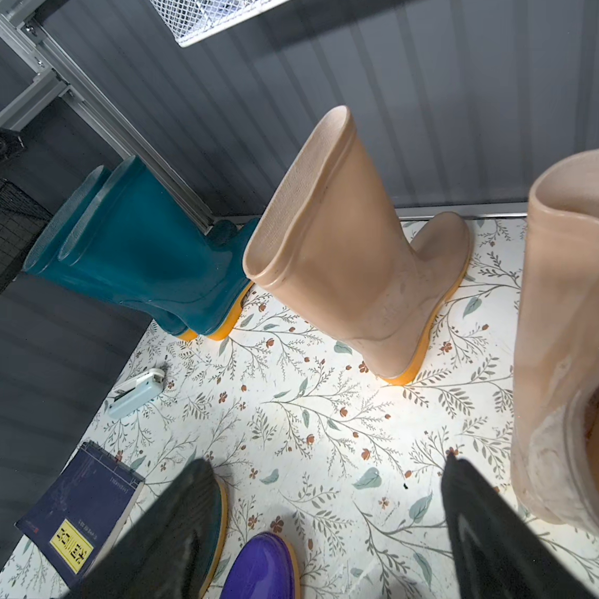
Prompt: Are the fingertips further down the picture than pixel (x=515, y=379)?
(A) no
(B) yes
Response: (B)

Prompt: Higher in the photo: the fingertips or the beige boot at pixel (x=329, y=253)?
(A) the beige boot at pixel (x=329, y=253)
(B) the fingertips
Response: (A)

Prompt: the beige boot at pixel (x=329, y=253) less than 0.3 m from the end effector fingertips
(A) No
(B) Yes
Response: (B)

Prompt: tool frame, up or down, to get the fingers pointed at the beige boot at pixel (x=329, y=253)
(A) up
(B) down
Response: (B)

